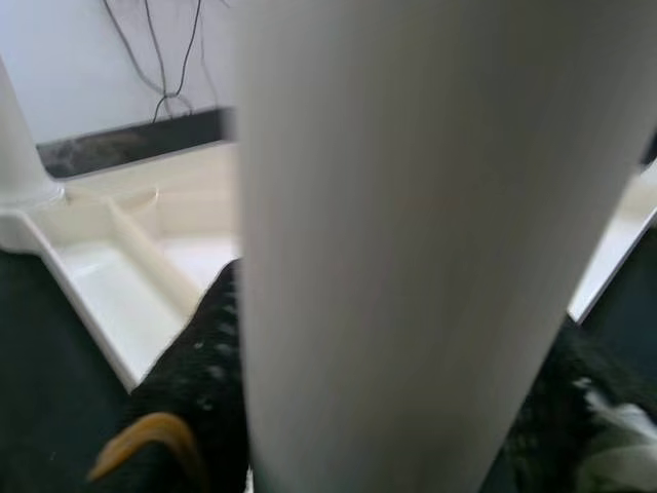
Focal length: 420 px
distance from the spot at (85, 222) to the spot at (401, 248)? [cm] Close to 32.3 centimetres.
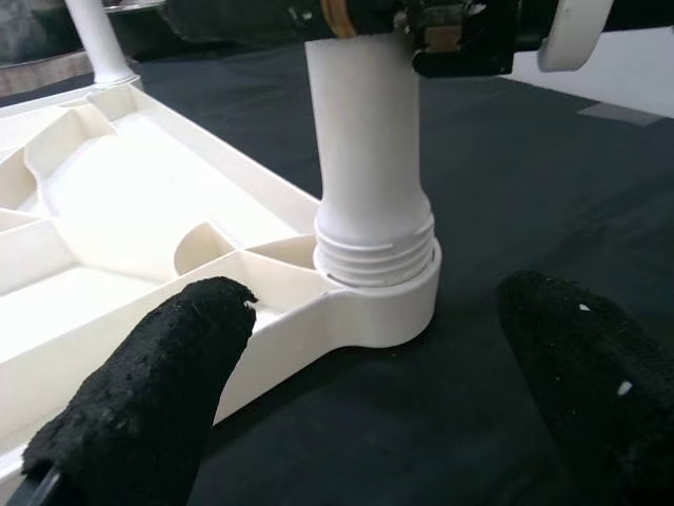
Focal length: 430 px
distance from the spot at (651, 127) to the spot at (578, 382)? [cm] Close to 37.2 centimetres.
